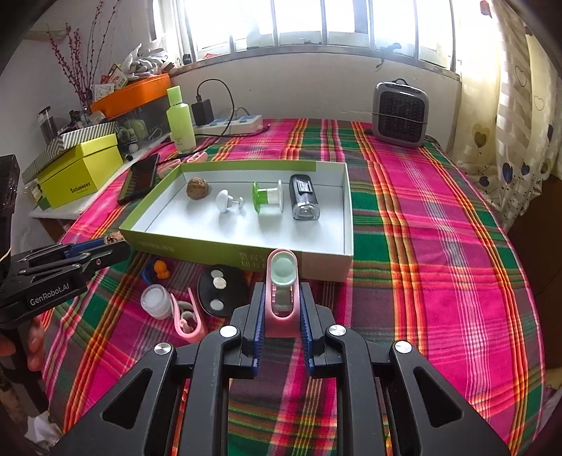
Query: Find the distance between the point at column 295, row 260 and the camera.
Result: 122mm
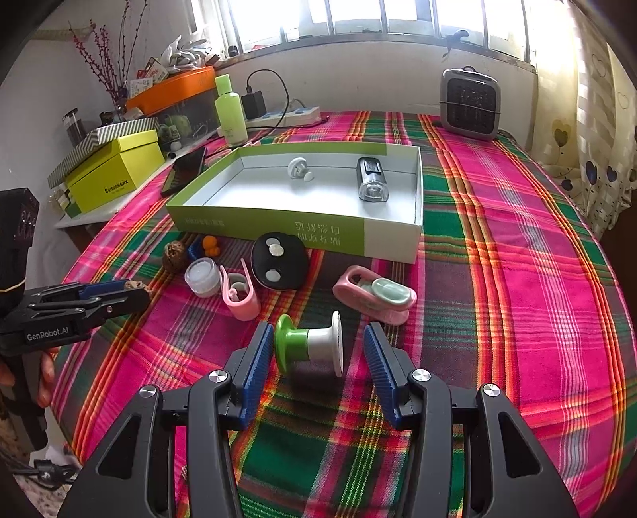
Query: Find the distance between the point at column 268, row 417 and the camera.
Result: 112mm
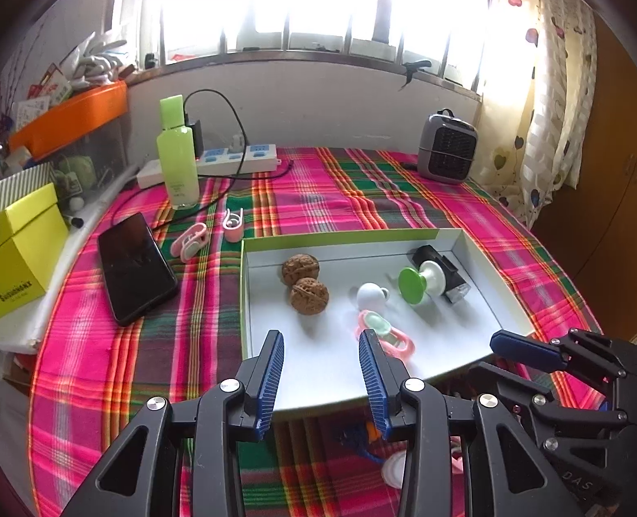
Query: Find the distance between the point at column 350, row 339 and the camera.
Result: 189mm
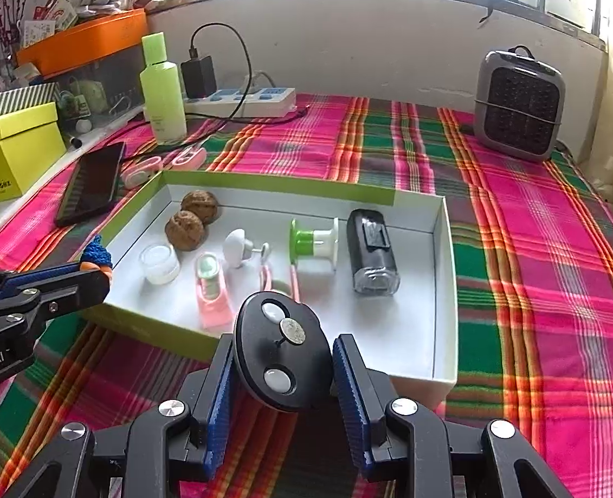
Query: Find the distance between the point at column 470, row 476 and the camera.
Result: 62mm
